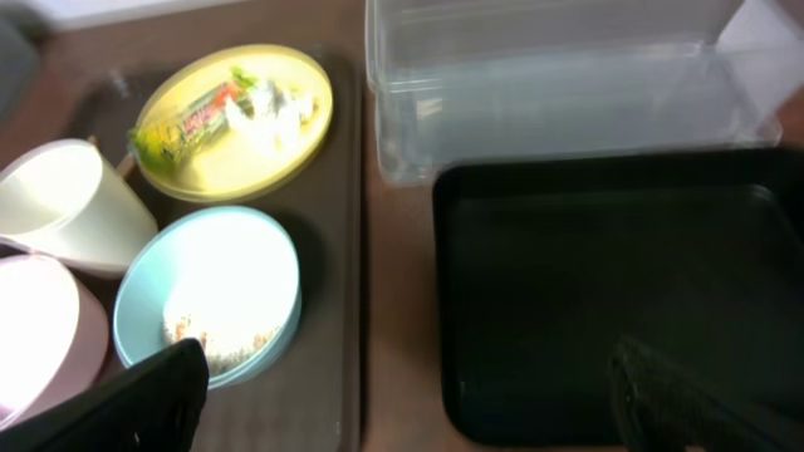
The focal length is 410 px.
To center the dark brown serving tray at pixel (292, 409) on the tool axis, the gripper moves 69 millimeters to the left and 147 millimeters down.
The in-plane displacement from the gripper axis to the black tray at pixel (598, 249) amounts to 145 millimeters to the right and 68 millimeters down.
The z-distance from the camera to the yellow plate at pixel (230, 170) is 363 millimeters.
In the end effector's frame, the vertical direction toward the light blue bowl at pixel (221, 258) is down.
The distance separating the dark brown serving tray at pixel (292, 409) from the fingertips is 199 millimeters.
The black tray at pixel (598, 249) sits 295 millimeters from the camera.
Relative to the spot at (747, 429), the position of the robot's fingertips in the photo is higher.
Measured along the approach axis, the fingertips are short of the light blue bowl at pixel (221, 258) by 201 millimeters.
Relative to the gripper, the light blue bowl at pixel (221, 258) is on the left.
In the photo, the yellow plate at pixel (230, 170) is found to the left of the gripper.
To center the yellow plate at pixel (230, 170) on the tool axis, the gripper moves 151 millimeters to the left and 35 millimeters down.
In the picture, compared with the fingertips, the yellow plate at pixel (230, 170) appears higher.
